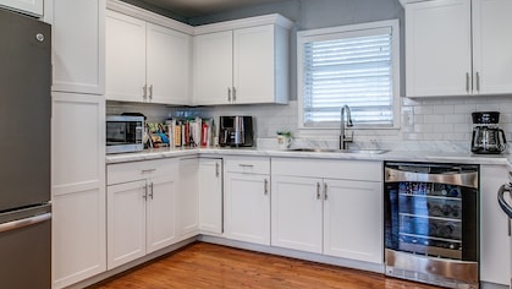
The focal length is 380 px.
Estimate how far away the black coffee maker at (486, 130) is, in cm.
304.7
